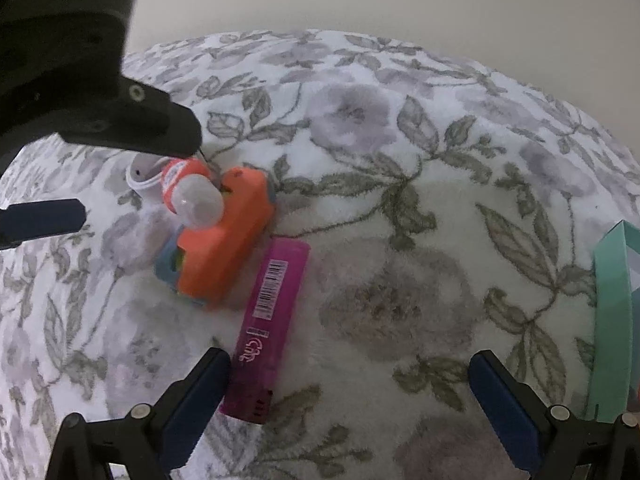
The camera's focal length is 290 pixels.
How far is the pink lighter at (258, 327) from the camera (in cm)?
12.2
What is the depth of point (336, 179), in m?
0.157
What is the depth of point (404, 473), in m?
0.092
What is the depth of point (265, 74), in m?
0.226
